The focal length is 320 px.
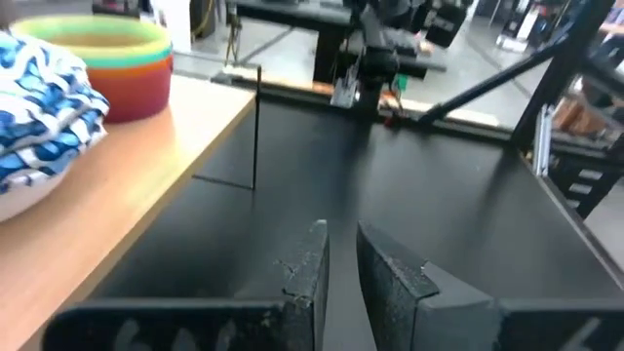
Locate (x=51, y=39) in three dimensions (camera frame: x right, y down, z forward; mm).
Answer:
(-233, -123, 276)

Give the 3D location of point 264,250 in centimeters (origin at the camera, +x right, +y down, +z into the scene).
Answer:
(-6.2, 8.8, 39.2)

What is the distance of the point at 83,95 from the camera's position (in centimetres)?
18.7

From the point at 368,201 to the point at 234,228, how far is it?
0.210 meters

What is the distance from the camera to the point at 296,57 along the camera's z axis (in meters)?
4.188

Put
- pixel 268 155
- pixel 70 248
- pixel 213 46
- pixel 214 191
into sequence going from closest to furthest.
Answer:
pixel 70 248, pixel 214 191, pixel 268 155, pixel 213 46

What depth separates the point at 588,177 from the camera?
76.7 centimetres

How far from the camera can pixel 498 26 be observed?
4656 millimetres

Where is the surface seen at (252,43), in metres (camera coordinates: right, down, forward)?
(-0.830, -1.797, 4.167)

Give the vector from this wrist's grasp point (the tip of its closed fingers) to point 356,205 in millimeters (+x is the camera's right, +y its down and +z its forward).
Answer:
(54, 21, 377)

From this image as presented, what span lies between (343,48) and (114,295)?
3.381 feet

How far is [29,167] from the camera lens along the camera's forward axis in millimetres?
152

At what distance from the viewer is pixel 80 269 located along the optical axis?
17.3cm

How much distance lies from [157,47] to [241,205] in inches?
9.27

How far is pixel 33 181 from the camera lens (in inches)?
6.12

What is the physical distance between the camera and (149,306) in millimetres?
35

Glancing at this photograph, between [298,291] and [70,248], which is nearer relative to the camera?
[298,291]

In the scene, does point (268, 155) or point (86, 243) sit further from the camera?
point (268, 155)

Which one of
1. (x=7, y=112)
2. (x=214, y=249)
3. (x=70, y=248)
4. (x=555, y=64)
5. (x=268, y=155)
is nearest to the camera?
(x=7, y=112)

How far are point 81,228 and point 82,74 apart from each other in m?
0.094

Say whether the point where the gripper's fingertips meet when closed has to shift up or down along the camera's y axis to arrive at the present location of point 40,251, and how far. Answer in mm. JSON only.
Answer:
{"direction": "down", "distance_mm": 22}

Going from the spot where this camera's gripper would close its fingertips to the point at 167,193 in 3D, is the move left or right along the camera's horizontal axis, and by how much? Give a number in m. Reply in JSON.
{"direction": "left", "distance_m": 0.118}

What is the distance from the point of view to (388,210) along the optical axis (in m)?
0.488

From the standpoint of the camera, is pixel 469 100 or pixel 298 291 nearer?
pixel 298 291

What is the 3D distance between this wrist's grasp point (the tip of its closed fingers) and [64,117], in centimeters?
16.6

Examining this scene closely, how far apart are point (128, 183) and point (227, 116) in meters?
0.134

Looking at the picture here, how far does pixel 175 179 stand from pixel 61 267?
90 mm
